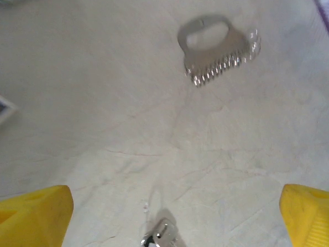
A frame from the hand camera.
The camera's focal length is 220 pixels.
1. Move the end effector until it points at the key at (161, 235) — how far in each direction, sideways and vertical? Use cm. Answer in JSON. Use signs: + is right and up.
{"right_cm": -1.3, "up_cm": -12.6}
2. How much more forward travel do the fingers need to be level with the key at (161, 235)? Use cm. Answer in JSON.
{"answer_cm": 7.0}
